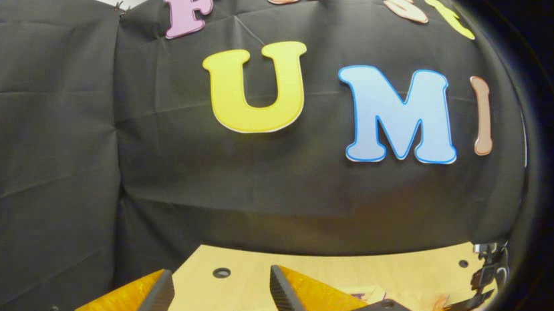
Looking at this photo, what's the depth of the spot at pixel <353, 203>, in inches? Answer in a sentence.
From the lens, the spot at pixel <353, 203> is about 25.1 inches away.
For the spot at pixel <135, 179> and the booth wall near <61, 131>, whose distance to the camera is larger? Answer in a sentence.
In this photo, of the spot at pixel <135, 179> and the booth wall near <61, 131>, the more distant one is the spot at pixel <135, 179>.
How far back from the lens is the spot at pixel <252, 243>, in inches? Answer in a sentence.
The spot at pixel <252, 243> is at a depth of 27.7 inches.
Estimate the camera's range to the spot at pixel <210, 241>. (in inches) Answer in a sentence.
From the viewpoint of this photo, the spot at pixel <210, 241> is 28.6 inches away.
